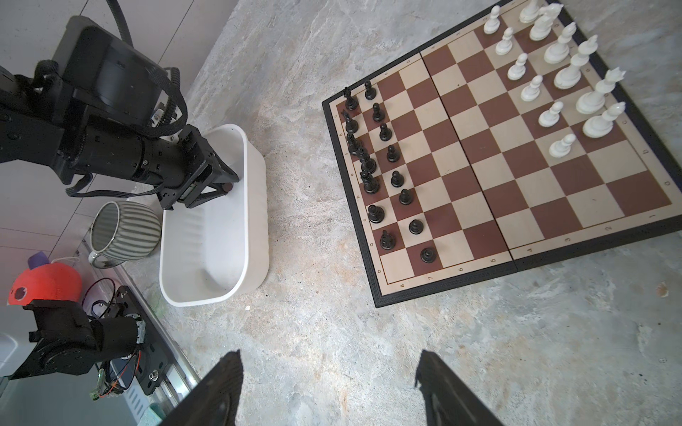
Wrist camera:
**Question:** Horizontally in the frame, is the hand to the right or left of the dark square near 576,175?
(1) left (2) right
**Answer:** (1)

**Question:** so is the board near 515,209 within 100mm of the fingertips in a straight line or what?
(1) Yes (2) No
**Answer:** (2)

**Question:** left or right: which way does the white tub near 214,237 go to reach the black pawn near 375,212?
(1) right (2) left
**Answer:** (1)

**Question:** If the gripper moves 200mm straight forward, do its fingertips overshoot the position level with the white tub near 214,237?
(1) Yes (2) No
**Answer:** (2)

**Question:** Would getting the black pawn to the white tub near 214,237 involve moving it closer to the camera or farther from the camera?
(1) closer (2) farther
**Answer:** (2)

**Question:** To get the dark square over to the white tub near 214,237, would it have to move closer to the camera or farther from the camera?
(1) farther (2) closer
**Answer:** (1)

